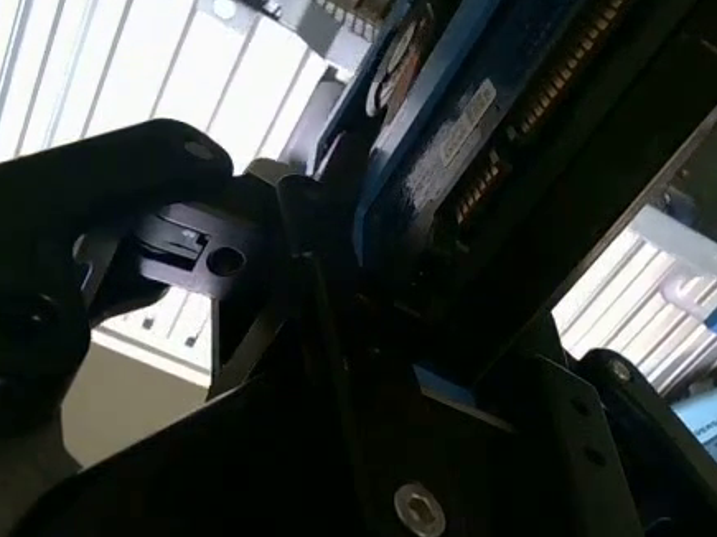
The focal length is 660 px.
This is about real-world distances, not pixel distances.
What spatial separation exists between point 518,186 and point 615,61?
2.2cm

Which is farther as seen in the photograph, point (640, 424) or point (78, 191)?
point (640, 424)

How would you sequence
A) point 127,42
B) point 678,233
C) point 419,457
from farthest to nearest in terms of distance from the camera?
point 127,42 > point 678,233 > point 419,457

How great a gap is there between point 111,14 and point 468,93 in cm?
39.9

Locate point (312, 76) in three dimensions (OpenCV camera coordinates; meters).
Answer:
(-0.032, -0.133, 0.446)

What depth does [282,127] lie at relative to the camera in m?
0.47

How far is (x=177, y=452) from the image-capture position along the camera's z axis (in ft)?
0.23

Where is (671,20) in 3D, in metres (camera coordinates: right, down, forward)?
(0.040, -0.032, 0.079)

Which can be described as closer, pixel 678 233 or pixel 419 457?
pixel 419 457

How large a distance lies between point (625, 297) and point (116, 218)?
1.685 ft

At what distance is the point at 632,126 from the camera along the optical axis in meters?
0.09

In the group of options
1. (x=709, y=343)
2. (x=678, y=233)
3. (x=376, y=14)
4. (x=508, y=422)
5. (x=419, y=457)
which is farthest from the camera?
(x=709, y=343)

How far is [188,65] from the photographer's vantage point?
0.45 metres

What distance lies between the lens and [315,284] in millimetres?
94

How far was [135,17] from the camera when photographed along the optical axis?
1.414 ft

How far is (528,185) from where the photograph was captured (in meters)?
0.09

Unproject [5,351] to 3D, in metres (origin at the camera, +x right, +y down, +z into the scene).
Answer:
(-0.035, 0.008, 0.067)

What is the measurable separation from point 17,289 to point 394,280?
5.6 cm

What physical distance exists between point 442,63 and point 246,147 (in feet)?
1.25

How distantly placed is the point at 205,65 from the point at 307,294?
15.52 inches

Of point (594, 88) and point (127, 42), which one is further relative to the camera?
point (127, 42)

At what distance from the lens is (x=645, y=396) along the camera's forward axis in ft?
0.38

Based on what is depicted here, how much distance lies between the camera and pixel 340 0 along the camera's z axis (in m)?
0.37
